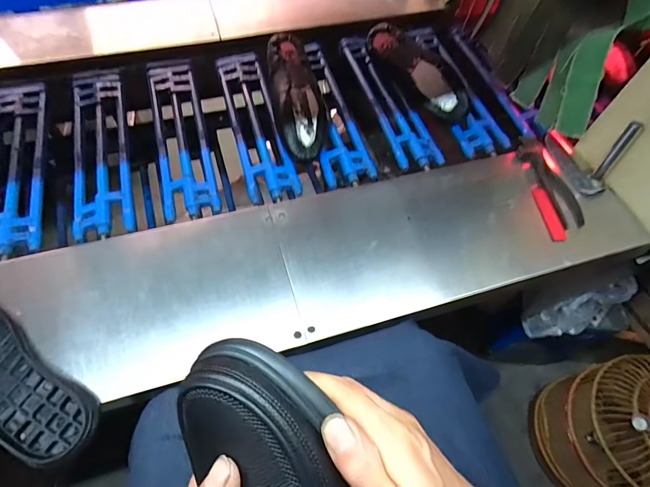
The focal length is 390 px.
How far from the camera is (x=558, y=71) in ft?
2.218

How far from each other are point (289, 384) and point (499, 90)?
34.11 inches

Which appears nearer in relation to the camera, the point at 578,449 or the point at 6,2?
the point at 6,2

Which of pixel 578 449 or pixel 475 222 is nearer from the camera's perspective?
pixel 475 222

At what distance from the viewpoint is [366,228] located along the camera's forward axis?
24.55 inches

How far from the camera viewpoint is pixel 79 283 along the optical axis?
1.796ft

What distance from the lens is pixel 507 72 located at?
32.14 inches

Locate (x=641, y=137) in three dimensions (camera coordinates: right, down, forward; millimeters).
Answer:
(515, -172, 641)

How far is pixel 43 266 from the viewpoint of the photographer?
21.71 inches

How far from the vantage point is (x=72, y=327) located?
0.516m

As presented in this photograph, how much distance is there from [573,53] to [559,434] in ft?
3.208

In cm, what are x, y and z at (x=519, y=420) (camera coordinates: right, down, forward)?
(57.3, 52.3, 116.5)

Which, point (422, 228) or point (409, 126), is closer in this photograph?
point (422, 228)

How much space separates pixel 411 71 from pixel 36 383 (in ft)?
2.599

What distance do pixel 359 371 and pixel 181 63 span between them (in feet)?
2.386

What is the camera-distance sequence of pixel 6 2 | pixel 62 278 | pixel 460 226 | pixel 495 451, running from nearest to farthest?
pixel 6 2, pixel 495 451, pixel 62 278, pixel 460 226

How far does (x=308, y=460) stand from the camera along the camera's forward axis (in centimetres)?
21.9

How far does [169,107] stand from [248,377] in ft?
2.330

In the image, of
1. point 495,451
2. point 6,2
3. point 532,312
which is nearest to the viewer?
point 6,2

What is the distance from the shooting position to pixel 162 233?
592 millimetres

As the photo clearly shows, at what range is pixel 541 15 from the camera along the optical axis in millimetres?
697

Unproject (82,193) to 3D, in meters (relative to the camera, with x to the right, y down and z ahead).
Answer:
(-0.413, -0.084, 0.672)

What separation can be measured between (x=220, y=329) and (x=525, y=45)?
29.48 inches
